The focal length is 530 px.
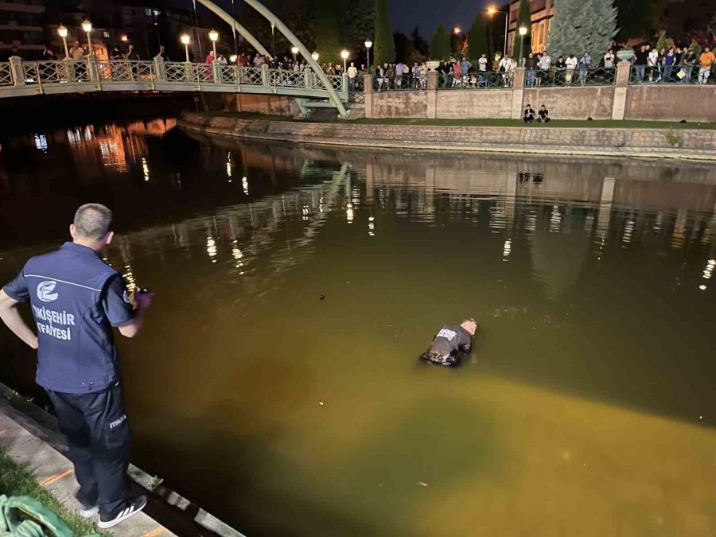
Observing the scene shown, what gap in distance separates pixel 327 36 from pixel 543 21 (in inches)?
872

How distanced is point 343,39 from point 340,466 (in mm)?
39077

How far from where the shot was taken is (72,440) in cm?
325

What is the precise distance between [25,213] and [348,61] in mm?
29999

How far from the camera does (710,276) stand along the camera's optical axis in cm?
938

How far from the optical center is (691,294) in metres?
8.61

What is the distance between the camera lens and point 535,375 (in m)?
6.34

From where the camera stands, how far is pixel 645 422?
5.46 meters

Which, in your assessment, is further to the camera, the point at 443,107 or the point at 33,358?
the point at 443,107

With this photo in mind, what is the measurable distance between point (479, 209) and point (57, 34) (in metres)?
68.0

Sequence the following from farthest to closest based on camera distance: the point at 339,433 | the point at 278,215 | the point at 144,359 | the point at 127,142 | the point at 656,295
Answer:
the point at 127,142 > the point at 278,215 > the point at 656,295 > the point at 144,359 > the point at 339,433

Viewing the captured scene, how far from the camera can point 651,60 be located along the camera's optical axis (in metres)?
23.5

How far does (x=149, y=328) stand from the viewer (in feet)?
25.2

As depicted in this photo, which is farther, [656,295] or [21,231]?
[21,231]

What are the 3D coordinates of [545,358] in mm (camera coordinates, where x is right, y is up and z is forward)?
(2396, -1150, 6727)

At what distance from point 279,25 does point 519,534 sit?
28.6 meters

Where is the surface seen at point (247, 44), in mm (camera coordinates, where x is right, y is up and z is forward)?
(-9429, 18993, 44688)

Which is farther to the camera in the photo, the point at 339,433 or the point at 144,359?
the point at 144,359

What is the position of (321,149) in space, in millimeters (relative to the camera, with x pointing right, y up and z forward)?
(-1927, 6352, 28000)

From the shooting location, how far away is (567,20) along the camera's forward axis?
86.6 feet

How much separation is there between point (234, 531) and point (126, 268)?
7705 millimetres

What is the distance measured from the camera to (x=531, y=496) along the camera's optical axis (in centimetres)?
453

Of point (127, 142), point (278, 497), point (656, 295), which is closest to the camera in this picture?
point (278, 497)
